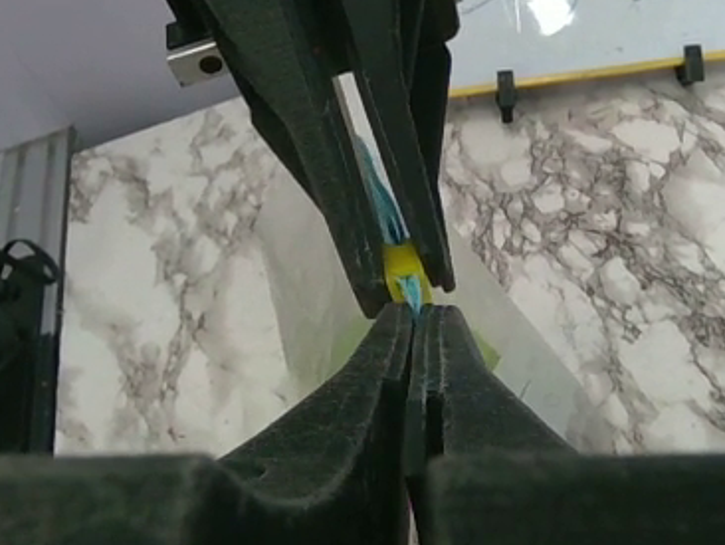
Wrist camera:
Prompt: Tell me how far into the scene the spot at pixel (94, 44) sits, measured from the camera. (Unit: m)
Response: about 0.740 m

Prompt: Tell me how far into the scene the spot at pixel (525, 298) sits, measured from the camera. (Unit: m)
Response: about 0.491 m

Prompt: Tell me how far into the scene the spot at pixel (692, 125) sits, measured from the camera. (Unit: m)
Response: about 0.560 m

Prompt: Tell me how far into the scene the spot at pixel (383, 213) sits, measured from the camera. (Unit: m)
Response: about 0.165 m

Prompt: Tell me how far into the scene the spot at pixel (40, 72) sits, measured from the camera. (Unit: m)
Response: about 0.748 m

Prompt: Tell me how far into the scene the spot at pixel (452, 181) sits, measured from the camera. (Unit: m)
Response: about 0.590 m

